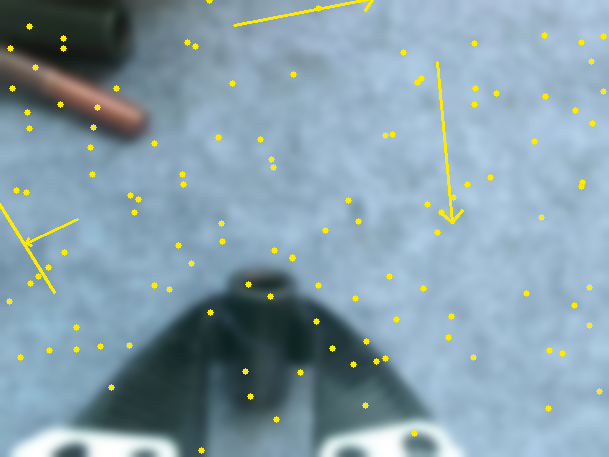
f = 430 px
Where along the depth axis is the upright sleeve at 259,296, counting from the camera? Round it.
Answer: ~4 inches.
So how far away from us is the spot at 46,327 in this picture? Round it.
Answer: ~5 inches.
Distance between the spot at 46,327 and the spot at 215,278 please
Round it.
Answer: ~2 inches.
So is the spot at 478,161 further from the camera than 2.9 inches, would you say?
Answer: Yes.
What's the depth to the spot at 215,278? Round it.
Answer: ~5 inches.
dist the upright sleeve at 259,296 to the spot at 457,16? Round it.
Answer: ~4 inches.
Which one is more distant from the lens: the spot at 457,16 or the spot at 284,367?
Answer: The spot at 457,16.
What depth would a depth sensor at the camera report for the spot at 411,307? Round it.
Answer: ~5 inches.
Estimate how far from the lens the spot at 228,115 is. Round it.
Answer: ~5 inches.
